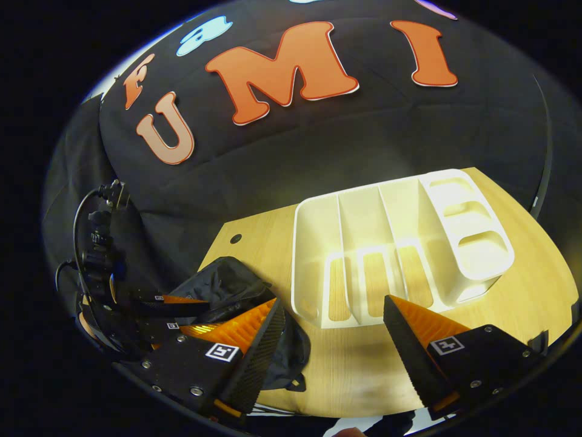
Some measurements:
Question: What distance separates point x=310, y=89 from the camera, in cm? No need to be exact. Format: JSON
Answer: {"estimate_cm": 38}

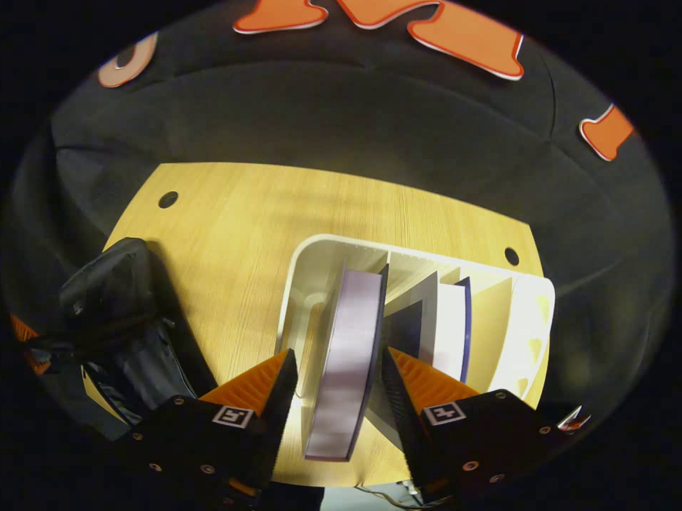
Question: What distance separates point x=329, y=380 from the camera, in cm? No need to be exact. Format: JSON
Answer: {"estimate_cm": 11}

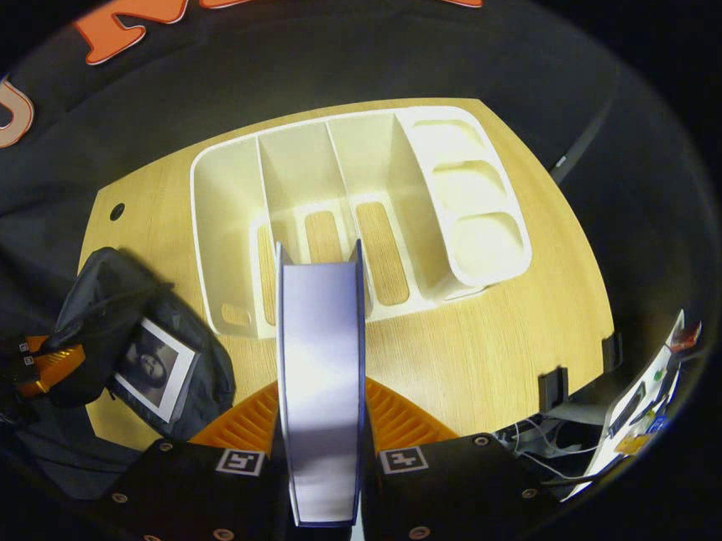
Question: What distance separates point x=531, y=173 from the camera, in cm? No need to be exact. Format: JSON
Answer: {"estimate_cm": 47}

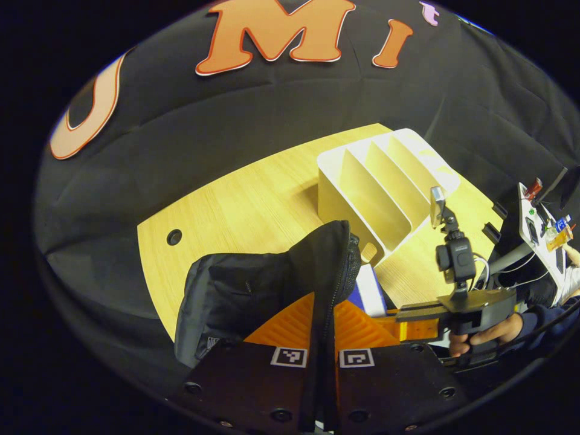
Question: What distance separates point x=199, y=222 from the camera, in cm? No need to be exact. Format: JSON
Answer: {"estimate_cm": 52}

